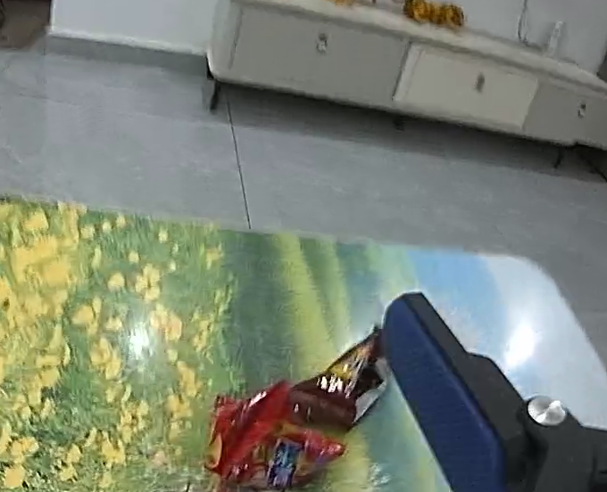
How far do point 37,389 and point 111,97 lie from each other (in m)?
1.542

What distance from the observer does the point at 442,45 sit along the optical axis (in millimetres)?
1803

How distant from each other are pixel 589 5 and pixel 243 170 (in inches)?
72.78

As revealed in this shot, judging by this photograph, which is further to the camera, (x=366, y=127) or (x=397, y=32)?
(x=366, y=127)

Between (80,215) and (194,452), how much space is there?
0.788 feet

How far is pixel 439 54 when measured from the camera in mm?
1825

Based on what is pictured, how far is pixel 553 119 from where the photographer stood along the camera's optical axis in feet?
6.911

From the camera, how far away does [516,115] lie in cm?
205.2

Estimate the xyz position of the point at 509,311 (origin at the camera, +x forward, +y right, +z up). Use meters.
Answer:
(0.510, 0.203, -0.069)

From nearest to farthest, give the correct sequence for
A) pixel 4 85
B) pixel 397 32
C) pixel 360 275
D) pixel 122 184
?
pixel 360 275 → pixel 122 184 → pixel 4 85 → pixel 397 32

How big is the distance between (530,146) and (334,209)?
4.567 ft

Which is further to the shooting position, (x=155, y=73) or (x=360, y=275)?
(x=155, y=73)

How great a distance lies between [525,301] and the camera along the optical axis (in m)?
0.529

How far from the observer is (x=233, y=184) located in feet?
4.739

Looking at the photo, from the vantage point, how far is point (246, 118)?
1803 millimetres

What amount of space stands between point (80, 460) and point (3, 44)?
202.7cm

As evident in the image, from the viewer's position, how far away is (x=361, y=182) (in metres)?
1.665

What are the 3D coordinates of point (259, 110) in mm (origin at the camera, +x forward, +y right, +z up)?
(1892, -152, 479)

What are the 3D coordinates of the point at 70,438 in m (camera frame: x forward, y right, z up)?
(0.291, -0.130, -0.120)

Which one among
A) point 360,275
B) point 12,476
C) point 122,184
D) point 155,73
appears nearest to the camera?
point 12,476

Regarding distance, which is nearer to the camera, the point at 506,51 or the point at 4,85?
the point at 4,85

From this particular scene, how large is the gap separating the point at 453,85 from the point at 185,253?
1.706 metres

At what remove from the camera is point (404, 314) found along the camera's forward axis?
11.4cm
